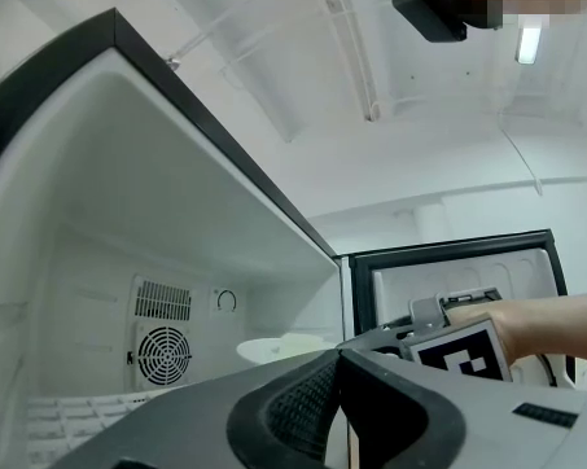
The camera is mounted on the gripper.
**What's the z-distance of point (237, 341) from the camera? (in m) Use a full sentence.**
Seen from the camera, point (237, 341) lies at a depth of 0.36 m.

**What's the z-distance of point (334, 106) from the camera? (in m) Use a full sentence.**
Seen from the camera, point (334, 106) lies at a depth of 2.88 m.

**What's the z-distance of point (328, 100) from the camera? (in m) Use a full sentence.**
Seen from the camera, point (328, 100) lies at a depth of 2.80 m.

